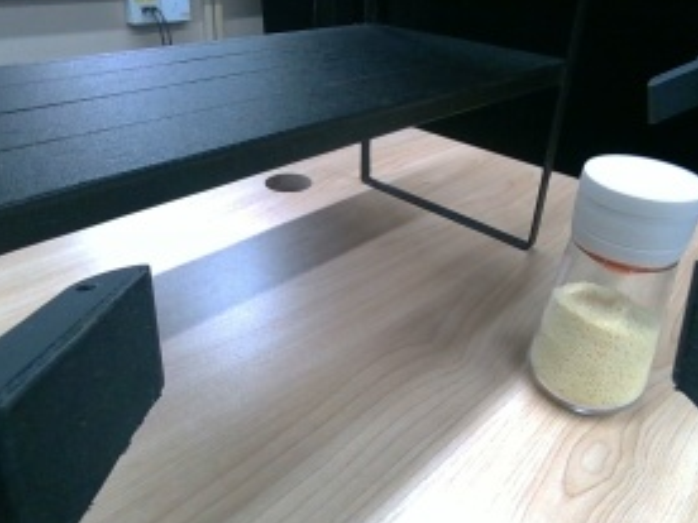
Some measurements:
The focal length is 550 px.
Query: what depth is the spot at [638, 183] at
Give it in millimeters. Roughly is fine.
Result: 259
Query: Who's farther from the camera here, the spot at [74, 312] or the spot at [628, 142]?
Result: spot at [628, 142]
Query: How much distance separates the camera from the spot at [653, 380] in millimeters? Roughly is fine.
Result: 343
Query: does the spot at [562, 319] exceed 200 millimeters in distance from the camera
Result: Yes.
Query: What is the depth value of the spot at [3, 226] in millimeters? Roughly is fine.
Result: 164
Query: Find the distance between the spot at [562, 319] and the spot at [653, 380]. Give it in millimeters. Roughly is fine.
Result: 96
